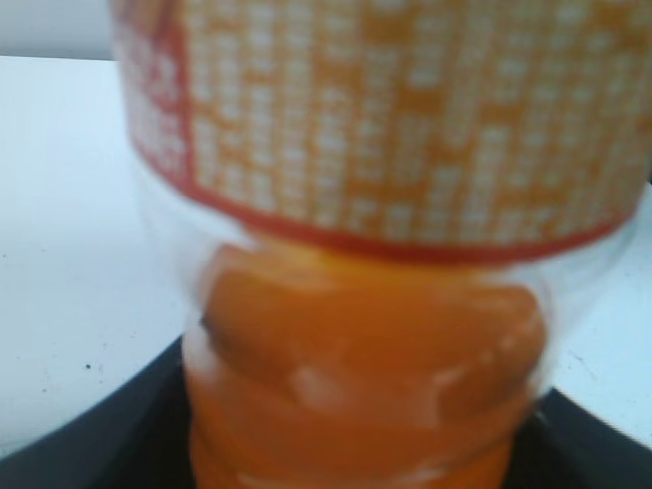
camera to the spot at <38, 429> distance pls
In mm, please. Number only. 165
